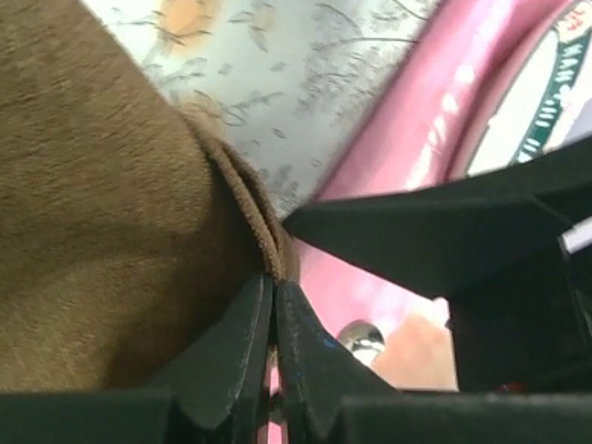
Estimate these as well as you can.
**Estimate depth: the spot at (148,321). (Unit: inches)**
approximately 6.0 in

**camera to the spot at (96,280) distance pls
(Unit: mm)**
approximately 136 mm

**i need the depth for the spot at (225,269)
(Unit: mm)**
approximately 159 mm

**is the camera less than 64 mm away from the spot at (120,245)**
no

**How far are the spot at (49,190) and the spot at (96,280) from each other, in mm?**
approximately 30 mm

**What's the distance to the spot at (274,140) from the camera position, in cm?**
approximately 20.6 cm

